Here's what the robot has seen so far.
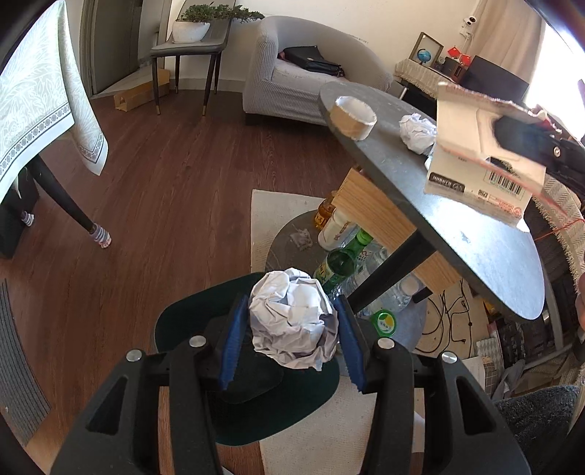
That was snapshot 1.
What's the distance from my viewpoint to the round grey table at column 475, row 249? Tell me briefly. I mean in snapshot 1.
Roughly 13.2 centimetres.
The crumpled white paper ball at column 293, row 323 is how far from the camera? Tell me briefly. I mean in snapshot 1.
I'd say 9.5 centimetres.
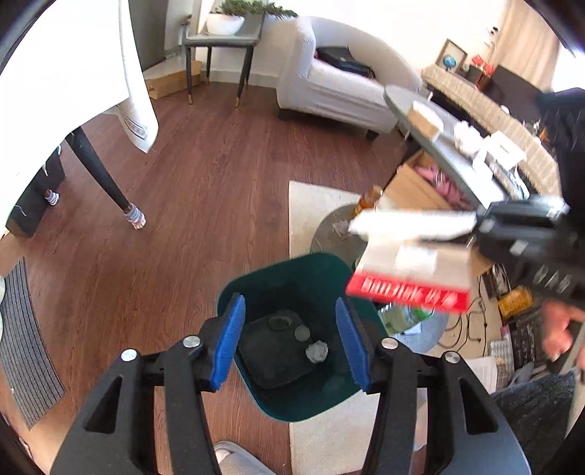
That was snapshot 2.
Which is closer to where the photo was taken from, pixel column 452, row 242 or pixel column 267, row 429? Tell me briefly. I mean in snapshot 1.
It's pixel column 452, row 242.
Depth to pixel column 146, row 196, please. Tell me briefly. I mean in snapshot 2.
The depth is 66.5 centimetres.
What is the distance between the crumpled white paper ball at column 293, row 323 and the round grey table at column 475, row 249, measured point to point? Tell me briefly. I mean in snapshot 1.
It comes to 15.2 centimetres.
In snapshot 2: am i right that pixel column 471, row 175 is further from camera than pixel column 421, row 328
No
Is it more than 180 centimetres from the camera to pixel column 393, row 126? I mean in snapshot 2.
No
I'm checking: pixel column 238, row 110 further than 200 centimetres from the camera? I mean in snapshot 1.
No
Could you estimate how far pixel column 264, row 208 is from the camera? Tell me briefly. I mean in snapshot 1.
78.6 centimetres or so.
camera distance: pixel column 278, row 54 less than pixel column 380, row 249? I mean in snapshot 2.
No
